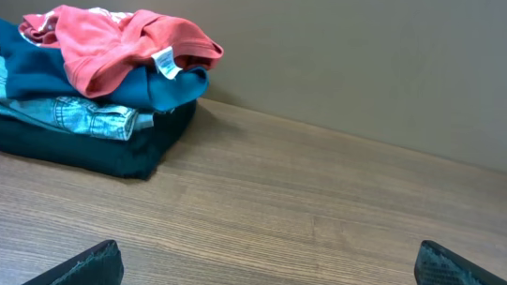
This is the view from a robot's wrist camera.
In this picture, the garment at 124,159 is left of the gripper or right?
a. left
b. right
a
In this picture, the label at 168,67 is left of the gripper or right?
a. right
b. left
b
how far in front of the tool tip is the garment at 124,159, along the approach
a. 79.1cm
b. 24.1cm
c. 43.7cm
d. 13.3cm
b
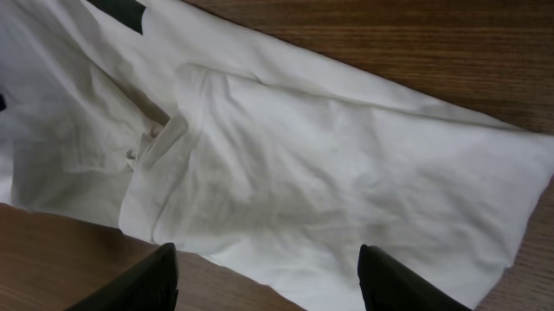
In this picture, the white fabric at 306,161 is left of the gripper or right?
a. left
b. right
b
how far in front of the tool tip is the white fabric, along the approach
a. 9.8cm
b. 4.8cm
a
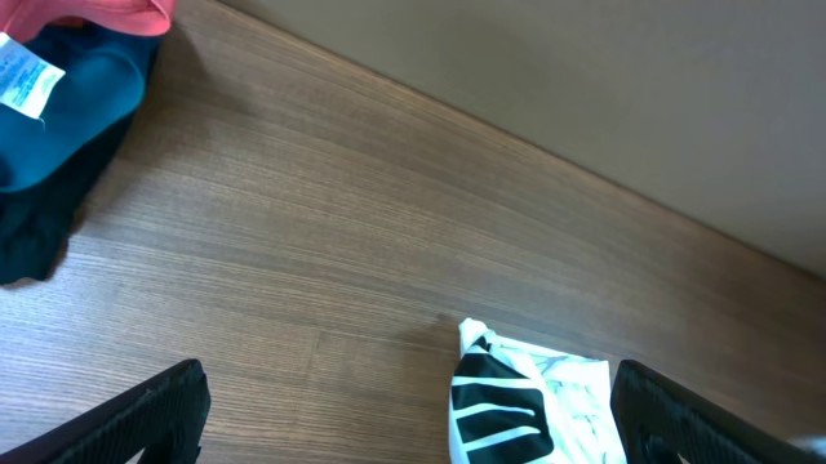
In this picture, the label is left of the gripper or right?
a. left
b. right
a
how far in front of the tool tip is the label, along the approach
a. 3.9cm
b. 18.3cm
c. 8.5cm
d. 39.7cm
b
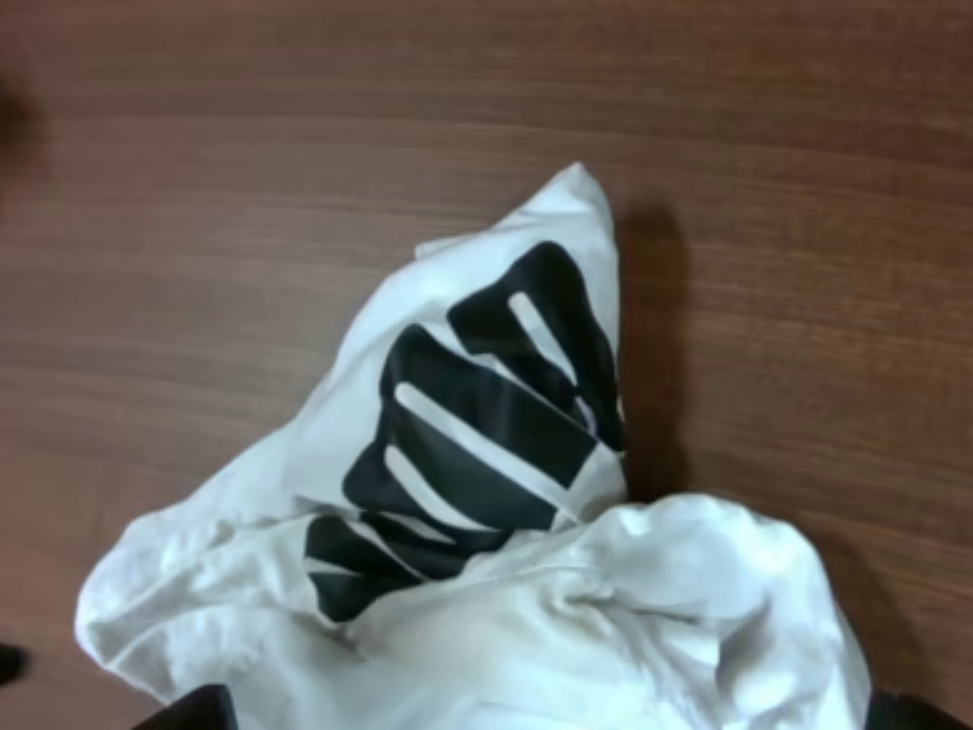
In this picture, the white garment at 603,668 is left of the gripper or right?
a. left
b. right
b
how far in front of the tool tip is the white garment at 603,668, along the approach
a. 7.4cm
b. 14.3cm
b
